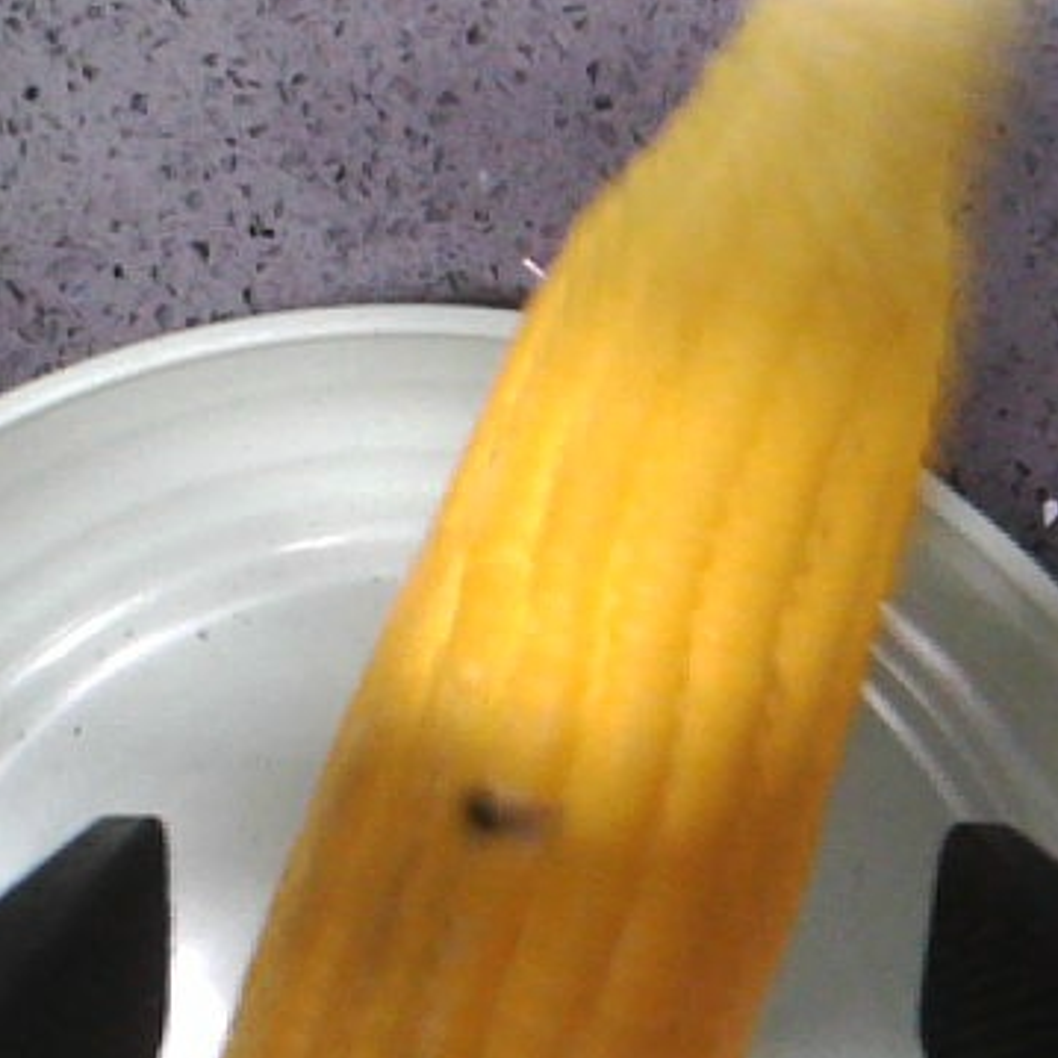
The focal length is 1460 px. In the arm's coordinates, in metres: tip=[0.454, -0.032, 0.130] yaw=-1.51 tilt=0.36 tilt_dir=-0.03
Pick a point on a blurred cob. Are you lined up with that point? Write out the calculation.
Blurred cob: pixel (652, 729)
Where the gripper would land: (556, 885)
Error right in the picture ~ 0.009 m
Error up in the picture ~ 0.014 m
Picture right, in the arm's axes = (cos(yaw), sin(yaw)) = (cos(-1.51), sin(-1.51)) = (0.061, -0.998)
Picture up, in the arm's axes = (-sin(yaw), cos(yaw)) = (0.998, 0.061)
Move = error right * picture right + error up * picture up = 0.009 * (0.061, -0.998) + 0.014 * (0.998, 0.061) = (0.015, -0.008) m
New position = tip + move = (0.454, -0.032) + (0.015, -0.008) = (0.469, -0.040) m
Distance to move = sqrt(0.015**2 + (-0.008)**2) = 0.017 m
Lined up (within 0.02 m)? 0.017 < 0.02, so yes
